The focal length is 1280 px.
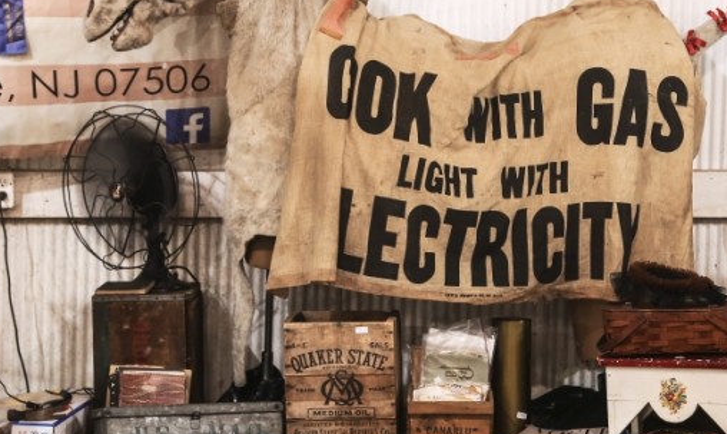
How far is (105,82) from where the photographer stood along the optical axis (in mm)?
5168

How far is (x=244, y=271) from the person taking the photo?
4.79 meters

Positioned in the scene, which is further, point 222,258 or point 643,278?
point 222,258

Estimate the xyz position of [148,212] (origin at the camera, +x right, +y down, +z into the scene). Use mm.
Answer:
(-818, -16, 4916)

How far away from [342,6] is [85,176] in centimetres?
132

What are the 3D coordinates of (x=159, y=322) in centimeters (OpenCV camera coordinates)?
(-74, 38, 466)

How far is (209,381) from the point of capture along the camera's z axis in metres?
5.25

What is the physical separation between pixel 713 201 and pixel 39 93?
273cm

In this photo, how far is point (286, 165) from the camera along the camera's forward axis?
181 inches

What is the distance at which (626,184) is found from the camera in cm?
448

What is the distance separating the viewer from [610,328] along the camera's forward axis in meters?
4.28

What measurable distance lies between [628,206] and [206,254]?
5.82ft

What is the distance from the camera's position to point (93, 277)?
17.4 feet

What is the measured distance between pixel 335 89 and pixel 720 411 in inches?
67.8

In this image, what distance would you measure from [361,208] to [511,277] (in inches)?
23.3

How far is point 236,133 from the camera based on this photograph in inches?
184

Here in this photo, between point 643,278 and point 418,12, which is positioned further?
point 418,12

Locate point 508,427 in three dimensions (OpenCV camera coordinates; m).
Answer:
(0.53, 0.76, 4.61)

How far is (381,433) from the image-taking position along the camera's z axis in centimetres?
439

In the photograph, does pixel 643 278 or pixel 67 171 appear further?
pixel 67 171

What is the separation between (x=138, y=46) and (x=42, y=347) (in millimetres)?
1362
